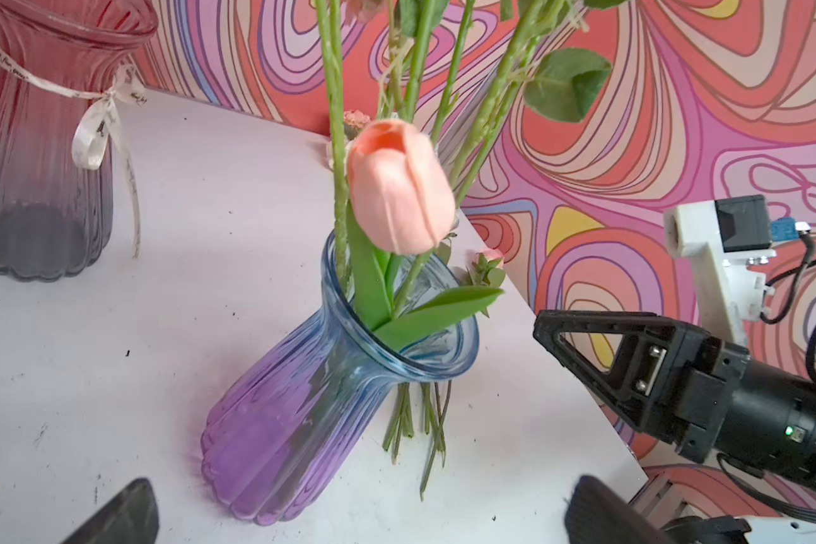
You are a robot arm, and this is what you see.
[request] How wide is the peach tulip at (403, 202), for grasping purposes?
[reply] The width across the peach tulip at (403, 202) works out to 31 mm.
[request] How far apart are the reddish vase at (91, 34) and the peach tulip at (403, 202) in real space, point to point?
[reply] A string stretched from the reddish vase at (91, 34) to the peach tulip at (403, 202) would measure 218 mm.
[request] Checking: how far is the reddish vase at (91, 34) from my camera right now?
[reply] The reddish vase at (91, 34) lies at roughly 234 mm from the camera.
